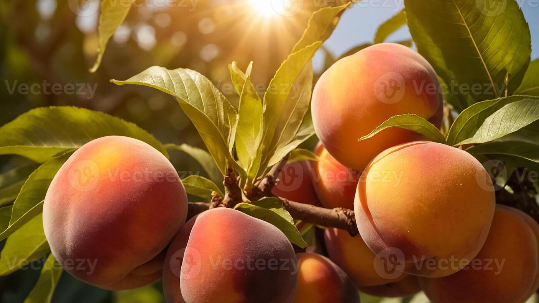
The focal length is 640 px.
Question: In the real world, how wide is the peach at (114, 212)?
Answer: about 71 millimetres

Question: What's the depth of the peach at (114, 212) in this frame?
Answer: about 288 millimetres

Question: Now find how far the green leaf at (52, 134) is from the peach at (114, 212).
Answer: about 84 millimetres

